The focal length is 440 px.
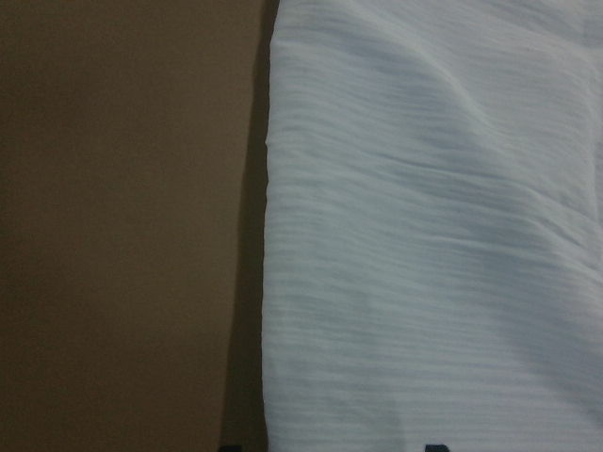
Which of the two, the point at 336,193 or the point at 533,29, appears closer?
the point at 336,193

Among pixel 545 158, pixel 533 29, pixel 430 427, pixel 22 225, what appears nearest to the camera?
pixel 22 225

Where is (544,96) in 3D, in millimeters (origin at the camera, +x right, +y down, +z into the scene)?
(125, -68, 225)

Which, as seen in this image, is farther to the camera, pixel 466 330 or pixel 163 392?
pixel 466 330

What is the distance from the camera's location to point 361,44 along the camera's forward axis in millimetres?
203

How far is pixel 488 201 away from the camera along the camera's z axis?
20.3 centimetres

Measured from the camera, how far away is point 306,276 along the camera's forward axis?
0.582 feet

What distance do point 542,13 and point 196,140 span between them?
0.204 metres

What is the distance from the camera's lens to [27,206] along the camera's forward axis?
15.8cm

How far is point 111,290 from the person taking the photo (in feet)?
0.521

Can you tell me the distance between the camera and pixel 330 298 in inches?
7.01

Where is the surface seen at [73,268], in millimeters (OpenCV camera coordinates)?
(-82, 14, 157)

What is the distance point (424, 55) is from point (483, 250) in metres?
0.096

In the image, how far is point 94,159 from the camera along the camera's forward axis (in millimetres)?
167

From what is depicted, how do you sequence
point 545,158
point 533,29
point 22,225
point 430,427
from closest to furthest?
1. point 22,225
2. point 430,427
3. point 545,158
4. point 533,29

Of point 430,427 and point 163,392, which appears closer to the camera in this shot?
point 163,392

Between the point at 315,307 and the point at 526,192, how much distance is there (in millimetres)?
118

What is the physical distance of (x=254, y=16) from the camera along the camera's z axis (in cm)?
19.9

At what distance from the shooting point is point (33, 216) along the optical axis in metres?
0.158

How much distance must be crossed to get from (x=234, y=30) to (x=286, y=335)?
13.4 centimetres

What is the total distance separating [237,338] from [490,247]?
119mm

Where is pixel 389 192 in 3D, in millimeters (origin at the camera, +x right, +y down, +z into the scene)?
(39, -16, 193)

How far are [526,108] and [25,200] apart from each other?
0.227 m
